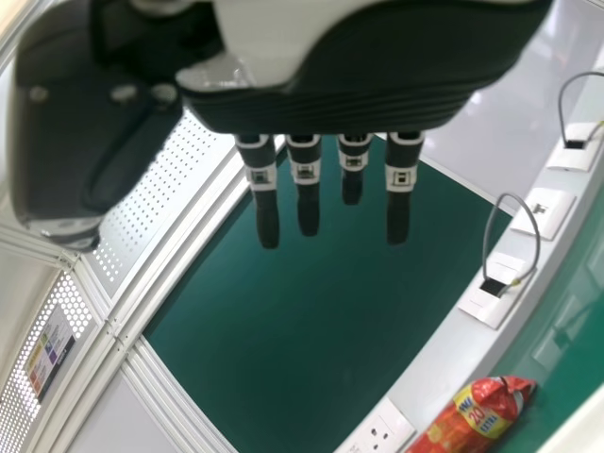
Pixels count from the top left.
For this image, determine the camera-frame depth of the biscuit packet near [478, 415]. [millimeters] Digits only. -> 200
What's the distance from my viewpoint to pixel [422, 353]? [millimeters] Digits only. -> 428
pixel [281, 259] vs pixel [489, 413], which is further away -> pixel [281, 259]
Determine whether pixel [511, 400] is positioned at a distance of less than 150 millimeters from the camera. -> No.
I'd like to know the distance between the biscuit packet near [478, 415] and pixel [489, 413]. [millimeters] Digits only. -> 8
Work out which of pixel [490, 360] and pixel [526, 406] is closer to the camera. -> pixel [526, 406]
